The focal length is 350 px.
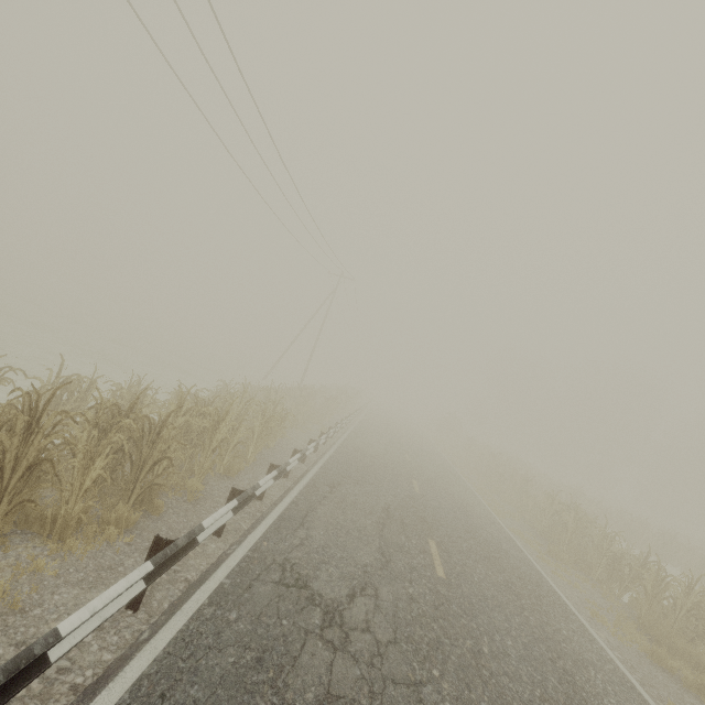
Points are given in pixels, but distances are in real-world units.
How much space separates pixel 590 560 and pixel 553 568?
2.84 metres

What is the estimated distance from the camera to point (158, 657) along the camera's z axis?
3496mm

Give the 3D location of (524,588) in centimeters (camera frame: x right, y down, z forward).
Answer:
(408, 559, 834)

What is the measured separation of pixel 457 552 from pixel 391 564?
279 centimetres

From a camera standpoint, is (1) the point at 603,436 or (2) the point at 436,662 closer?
(2) the point at 436,662

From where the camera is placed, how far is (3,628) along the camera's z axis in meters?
3.38

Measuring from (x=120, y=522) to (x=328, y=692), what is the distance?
3737 millimetres

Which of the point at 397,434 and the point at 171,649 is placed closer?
the point at 171,649

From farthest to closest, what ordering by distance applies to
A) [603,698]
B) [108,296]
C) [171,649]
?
[108,296], [603,698], [171,649]

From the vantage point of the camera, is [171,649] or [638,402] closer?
[171,649]

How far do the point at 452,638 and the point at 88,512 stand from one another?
5779 millimetres

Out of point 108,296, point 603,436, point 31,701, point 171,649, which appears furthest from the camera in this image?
point 108,296

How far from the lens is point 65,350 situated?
59.6 ft

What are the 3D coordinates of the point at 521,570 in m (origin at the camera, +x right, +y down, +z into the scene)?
(4.56, 5.87, 9.51)

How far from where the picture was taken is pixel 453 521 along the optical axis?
11.2 m

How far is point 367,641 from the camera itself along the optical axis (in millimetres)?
4641

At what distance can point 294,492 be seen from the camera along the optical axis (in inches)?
350

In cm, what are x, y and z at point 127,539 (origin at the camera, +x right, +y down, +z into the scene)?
(-326, 270, 511)

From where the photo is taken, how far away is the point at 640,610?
959cm

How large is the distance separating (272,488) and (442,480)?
1055 cm

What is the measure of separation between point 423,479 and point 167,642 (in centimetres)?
1312
